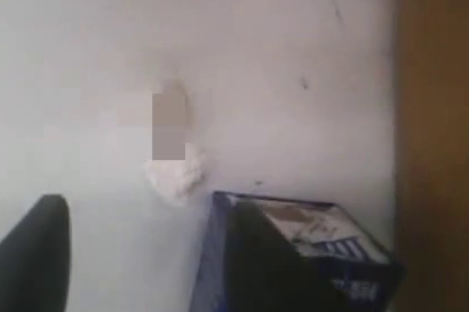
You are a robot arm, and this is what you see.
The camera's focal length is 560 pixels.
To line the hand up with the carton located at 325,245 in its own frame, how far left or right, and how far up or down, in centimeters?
Move 4.9 cm right and 2.2 cm down.
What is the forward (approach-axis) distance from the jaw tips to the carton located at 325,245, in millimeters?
About 33 mm.
